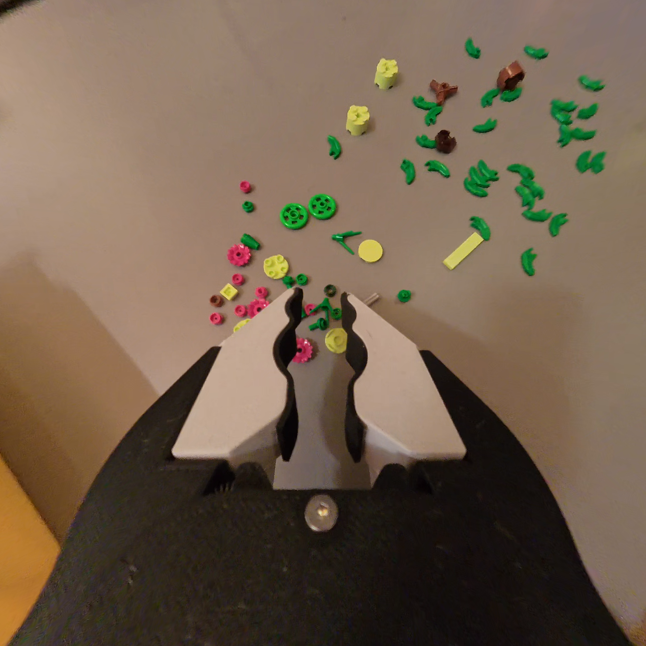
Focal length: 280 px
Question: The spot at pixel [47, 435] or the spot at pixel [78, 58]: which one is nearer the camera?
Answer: The spot at pixel [47, 435].

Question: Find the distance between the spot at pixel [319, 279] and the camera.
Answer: Around 7 in.

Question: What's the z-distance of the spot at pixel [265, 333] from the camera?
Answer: Around 4 in.

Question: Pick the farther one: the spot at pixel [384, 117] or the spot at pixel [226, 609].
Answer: The spot at pixel [384, 117].

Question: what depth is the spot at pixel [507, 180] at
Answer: Around 8 in.

